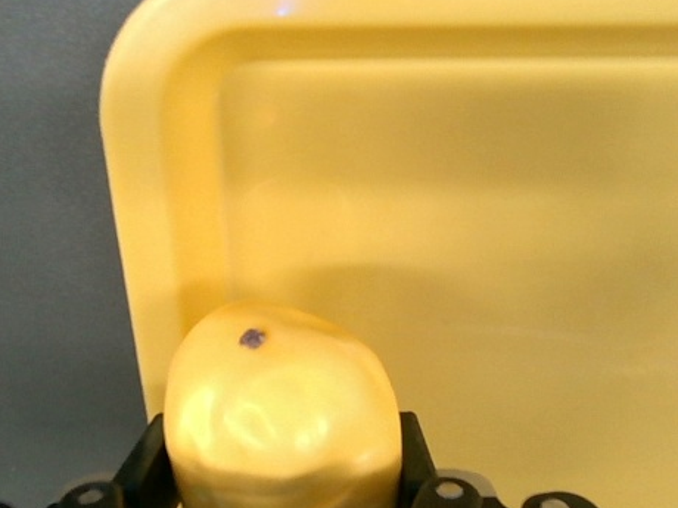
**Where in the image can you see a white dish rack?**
can't see any white dish rack

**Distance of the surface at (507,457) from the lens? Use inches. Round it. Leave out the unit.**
9

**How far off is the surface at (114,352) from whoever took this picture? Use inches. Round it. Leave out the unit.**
8

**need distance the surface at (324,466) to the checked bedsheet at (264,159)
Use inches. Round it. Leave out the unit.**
not in view

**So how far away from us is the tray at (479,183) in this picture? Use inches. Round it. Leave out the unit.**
7

